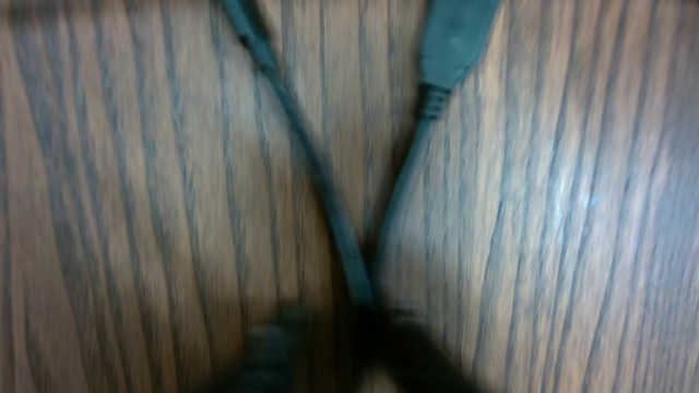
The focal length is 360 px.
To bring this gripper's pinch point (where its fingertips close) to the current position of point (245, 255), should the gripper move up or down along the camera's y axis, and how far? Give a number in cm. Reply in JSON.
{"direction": "up", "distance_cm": 1.8}

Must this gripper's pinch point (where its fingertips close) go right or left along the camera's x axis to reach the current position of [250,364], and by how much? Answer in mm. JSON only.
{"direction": "left", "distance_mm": 17}

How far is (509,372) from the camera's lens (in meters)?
0.10

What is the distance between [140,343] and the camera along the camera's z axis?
0.10 m

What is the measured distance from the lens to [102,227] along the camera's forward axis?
0.304 feet

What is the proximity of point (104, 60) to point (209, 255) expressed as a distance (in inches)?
2.21

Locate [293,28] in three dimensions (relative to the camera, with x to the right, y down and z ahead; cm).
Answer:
(-1.5, -4.3, 9.0)

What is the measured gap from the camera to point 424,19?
0.300ft

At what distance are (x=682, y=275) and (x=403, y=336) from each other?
88 millimetres

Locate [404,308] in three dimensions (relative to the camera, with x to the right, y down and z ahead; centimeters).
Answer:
(1.5, 3.1, 9.9)

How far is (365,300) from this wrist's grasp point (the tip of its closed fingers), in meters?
0.008

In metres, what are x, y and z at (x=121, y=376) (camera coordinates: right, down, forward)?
(-0.063, 0.049, 0.096)

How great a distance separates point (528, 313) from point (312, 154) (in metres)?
0.08

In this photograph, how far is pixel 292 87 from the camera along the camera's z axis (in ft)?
0.30

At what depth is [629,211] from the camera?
0.10 metres

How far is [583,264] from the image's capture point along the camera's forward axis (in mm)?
101

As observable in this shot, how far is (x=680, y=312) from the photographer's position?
10.4 cm

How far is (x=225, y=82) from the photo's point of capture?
9.1 cm

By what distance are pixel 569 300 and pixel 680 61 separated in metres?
0.07

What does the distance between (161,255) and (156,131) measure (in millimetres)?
33

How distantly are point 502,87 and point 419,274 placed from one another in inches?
2.18

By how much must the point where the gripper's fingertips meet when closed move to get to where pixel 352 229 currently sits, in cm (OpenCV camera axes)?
(0.1, -2.5, 0.1)
